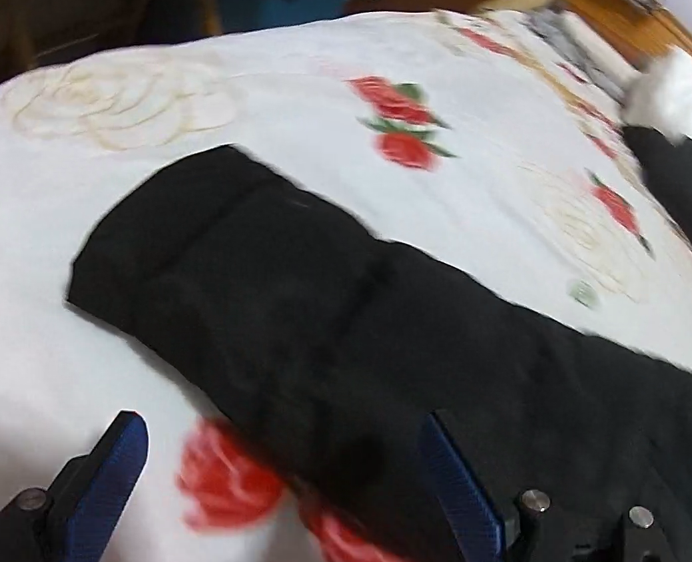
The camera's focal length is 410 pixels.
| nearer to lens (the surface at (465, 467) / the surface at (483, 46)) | the surface at (465, 467) |
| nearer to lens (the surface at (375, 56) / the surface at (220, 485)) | the surface at (220, 485) |
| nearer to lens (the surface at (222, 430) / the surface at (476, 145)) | the surface at (222, 430) |
